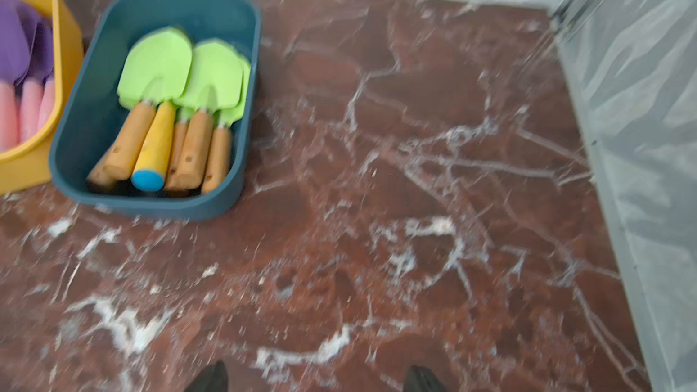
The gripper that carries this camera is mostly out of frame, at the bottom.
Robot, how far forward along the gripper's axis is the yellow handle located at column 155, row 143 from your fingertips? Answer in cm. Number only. 21.5
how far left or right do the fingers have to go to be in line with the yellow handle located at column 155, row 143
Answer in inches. left: 6.0
